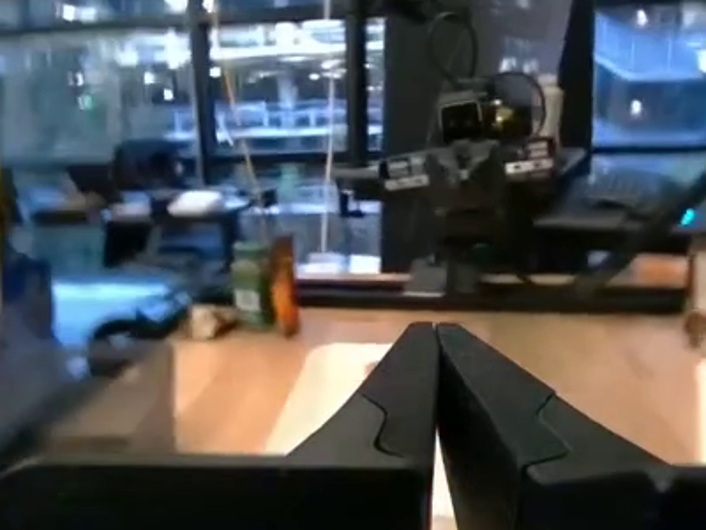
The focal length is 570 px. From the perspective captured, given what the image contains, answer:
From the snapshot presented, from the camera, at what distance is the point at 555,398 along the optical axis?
74mm

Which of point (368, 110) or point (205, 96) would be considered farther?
point (205, 96)

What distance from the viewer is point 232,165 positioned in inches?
135.13

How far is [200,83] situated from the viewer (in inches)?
130.84

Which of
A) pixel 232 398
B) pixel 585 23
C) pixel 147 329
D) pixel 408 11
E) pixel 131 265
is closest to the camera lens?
pixel 232 398

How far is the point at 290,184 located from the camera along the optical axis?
3476 millimetres

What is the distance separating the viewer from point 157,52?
3.270 m

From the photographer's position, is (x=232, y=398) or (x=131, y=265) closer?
(x=232, y=398)

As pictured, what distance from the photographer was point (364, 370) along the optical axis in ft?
1.503

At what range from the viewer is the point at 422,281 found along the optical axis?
806 mm

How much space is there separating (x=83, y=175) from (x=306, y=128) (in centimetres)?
132.7

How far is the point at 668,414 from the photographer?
47.4cm

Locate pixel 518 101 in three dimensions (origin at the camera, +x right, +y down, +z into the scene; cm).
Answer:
(17.6, -17.4, 60.0)

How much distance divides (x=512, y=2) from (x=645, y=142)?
8.096 feet

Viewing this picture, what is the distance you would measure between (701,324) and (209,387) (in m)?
0.524

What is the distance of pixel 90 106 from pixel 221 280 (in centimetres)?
295.3

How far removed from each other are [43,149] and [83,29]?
72.8 centimetres

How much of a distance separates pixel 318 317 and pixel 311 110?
9.289 feet

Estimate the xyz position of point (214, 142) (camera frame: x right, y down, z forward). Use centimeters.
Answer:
(-82.3, -73.2, 340.3)

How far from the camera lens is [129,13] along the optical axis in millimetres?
3221

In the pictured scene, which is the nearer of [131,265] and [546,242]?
[546,242]

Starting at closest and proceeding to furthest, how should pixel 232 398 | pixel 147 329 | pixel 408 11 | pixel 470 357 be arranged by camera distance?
1. pixel 470 357
2. pixel 232 398
3. pixel 147 329
4. pixel 408 11

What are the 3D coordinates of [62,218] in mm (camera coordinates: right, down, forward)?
(-1175, -191, 2327)
